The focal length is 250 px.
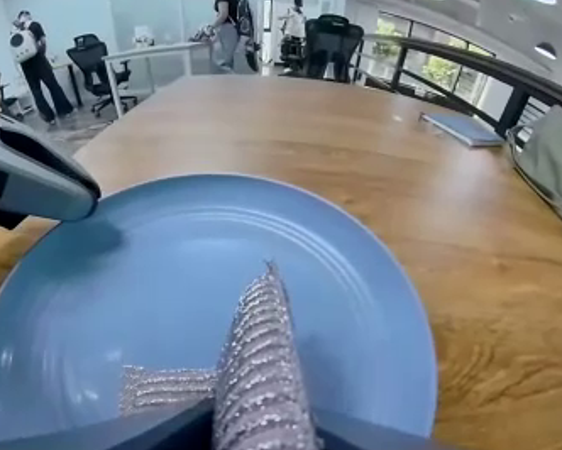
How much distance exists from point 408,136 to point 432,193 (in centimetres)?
20.9

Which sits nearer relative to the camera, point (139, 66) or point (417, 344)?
point (417, 344)

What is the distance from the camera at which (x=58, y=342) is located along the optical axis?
0.105 metres

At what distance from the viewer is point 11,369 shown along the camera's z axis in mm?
78

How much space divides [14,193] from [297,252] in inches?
7.53

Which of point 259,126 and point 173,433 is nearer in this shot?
point 173,433

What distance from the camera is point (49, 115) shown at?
2.660 metres

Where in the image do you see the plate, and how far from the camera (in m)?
[153, 273], 0.159 m

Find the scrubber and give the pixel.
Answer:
(261, 386)

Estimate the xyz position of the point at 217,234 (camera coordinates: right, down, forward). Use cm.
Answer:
(-4.8, 0.6, 19.0)

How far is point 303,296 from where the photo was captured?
0.159m

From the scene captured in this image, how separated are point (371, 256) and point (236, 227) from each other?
10.0cm

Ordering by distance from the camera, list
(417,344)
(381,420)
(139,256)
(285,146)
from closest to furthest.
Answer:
(381,420)
(417,344)
(139,256)
(285,146)

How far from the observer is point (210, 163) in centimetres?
29.6

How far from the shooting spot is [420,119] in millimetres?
586

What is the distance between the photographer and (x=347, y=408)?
0.349 feet

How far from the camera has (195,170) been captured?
0.282 meters

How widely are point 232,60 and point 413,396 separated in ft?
11.101

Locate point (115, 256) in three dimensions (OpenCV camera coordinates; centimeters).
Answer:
(-12.0, 1.9, 16.3)
